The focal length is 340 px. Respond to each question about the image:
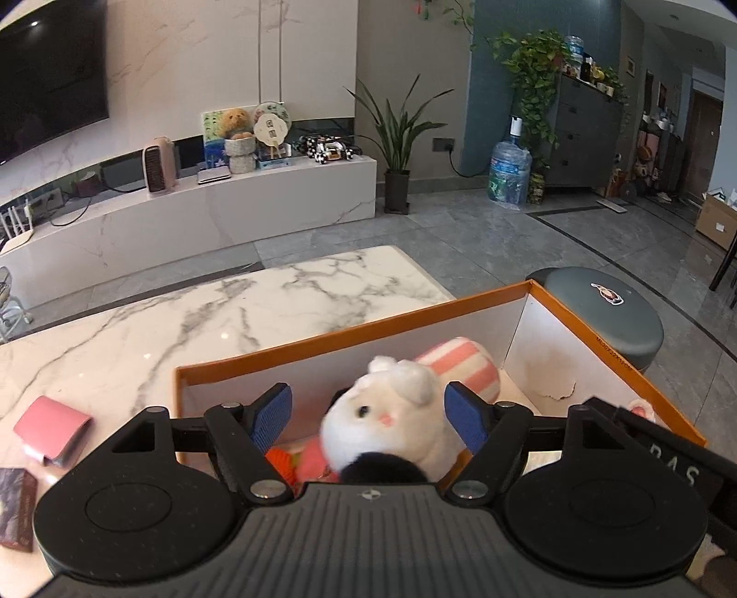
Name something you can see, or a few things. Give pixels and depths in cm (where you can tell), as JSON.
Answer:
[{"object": "white plush hamster", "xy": [392, 428], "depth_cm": 15.3}, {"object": "orange box", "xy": [350, 334], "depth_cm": 22.2}, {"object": "dark booklet", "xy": [16, 508]}, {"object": "pink-striped roll", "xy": [460, 368], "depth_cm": 18.1}, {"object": "marble table", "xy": [184, 317], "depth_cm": 40.2}, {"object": "pink wallet", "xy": [53, 430]}]

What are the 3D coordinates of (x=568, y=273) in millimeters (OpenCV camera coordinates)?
(341, -60, 526)

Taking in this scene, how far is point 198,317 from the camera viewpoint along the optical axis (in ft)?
1.317

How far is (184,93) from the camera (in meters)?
1.131

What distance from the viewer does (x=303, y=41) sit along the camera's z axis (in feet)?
4.039

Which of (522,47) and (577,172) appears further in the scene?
(577,172)

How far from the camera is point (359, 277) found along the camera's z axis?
48.8 centimetres

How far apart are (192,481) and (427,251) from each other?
143.2cm

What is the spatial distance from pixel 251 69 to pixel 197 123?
35.0 centimetres

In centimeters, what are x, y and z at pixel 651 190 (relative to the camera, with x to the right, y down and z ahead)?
(357.3, -150.7, 310.9)

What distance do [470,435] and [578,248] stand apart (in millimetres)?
1862

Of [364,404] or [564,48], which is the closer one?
[364,404]

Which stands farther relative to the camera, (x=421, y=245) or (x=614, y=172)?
(x=614, y=172)

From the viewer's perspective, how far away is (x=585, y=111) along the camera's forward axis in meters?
1.855

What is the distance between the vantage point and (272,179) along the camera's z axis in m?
1.335

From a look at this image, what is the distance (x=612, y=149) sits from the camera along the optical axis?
2.248m

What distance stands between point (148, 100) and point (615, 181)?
3607 mm

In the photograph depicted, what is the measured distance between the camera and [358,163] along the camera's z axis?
147.5 cm
